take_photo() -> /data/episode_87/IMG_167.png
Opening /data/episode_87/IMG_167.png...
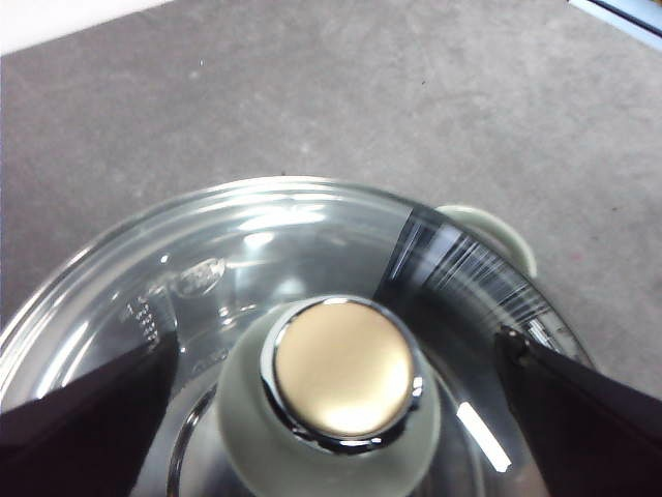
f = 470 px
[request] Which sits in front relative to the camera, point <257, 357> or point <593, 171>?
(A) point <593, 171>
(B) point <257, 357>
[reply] B
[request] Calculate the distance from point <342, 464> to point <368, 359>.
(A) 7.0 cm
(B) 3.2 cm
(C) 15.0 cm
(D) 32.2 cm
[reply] B
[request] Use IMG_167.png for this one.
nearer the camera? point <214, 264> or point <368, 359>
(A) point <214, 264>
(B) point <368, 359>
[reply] B
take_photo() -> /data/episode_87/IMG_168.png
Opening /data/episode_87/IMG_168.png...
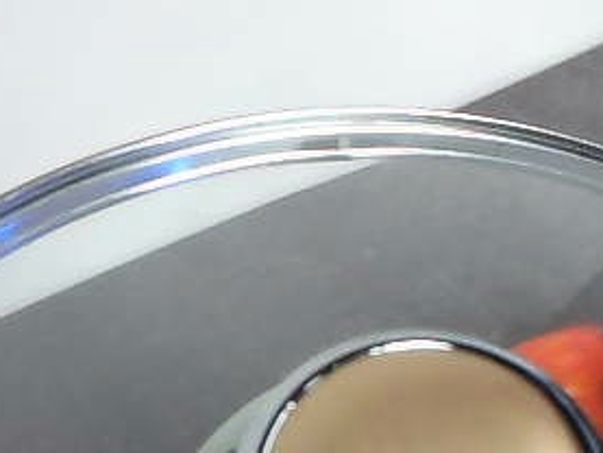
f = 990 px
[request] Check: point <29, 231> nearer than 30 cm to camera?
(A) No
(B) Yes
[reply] B
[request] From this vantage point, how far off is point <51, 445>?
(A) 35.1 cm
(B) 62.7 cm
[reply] B
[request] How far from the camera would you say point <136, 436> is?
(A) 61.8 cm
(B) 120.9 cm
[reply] A
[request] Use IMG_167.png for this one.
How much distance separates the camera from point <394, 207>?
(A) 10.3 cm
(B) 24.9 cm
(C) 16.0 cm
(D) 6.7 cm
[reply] B
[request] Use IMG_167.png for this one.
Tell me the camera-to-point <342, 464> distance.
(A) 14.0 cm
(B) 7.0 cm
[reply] A
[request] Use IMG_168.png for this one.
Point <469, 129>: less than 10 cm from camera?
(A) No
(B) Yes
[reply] A
